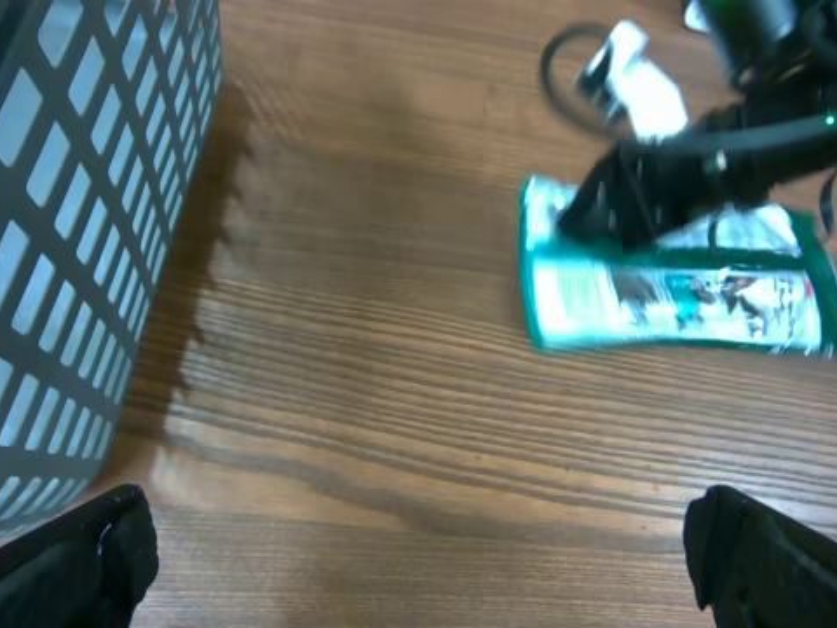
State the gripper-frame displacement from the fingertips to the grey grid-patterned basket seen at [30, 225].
Left 0.135 m, up 0.016 m, forward 0.113 m.
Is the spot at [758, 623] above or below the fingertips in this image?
Below.
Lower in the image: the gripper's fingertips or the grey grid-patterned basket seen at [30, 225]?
The gripper's fingertips.
